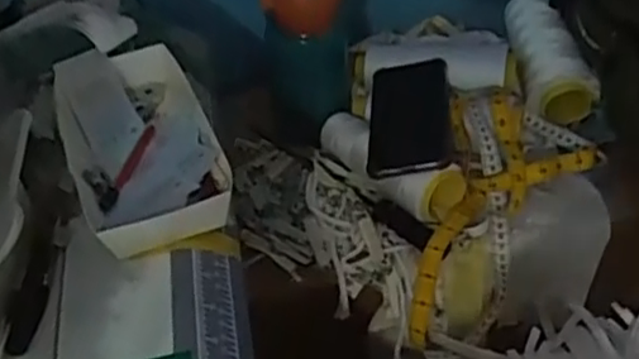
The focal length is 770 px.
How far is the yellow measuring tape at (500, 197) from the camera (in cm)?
71.9
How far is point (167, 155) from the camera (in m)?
0.53
